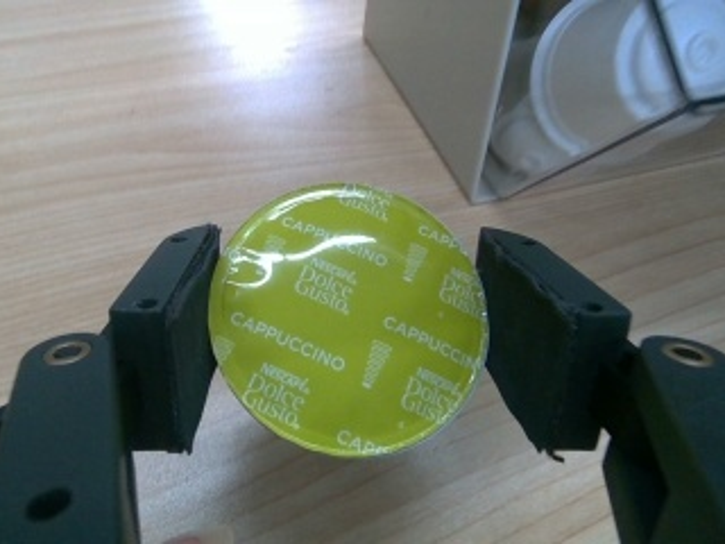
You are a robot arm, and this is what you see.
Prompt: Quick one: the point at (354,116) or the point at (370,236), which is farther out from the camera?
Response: the point at (354,116)

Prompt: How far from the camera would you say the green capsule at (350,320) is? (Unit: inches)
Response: approx. 3.2 in

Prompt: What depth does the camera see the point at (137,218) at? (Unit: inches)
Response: approx. 7.0 in

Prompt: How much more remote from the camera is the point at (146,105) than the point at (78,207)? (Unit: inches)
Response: approx. 1.4 in

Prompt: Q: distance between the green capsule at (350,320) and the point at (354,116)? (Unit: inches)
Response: approx. 6.3 in

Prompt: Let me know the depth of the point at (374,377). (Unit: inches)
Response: approx. 3.2 in

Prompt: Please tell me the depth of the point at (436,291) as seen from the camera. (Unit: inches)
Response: approx. 3.4 in

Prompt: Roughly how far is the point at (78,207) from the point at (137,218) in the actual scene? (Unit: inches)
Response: approx. 0.9 in

